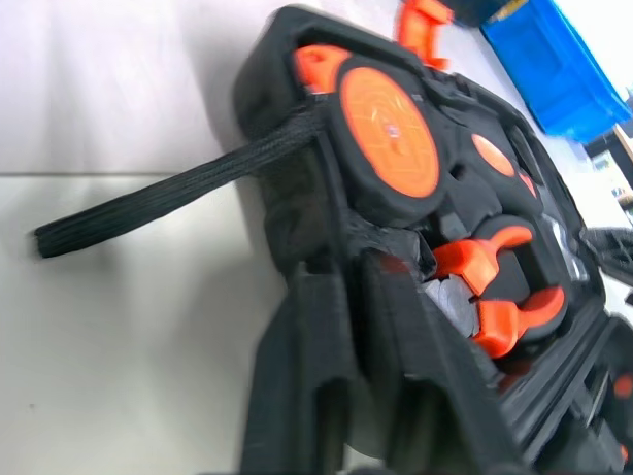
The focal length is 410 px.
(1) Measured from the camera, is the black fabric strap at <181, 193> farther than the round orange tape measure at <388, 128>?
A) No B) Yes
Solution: A
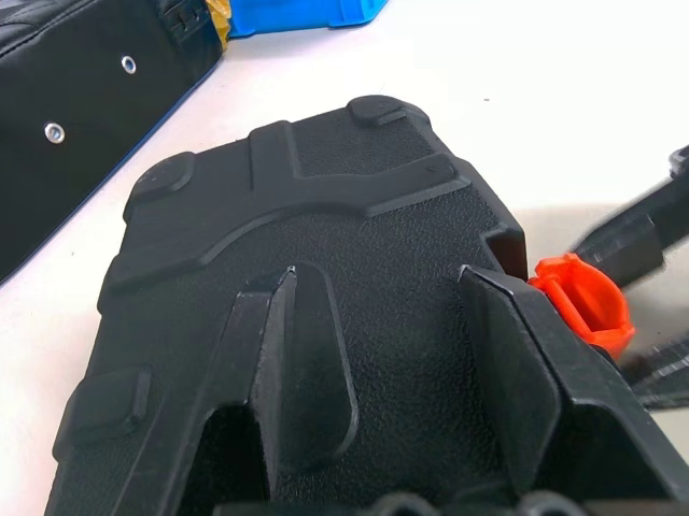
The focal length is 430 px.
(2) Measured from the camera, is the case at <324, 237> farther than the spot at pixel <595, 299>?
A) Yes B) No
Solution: A
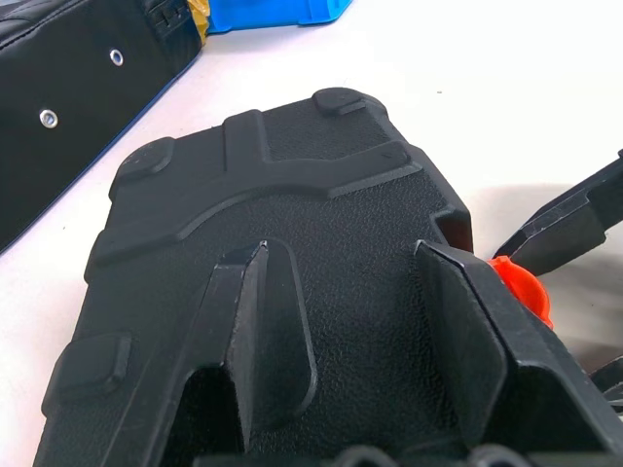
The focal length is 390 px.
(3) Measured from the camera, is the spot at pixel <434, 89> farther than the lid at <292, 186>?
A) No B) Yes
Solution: B
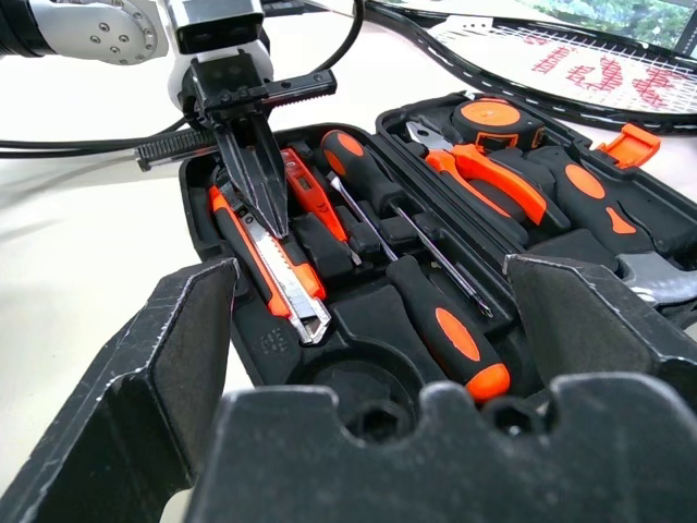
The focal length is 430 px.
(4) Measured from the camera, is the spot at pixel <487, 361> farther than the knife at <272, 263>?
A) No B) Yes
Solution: A
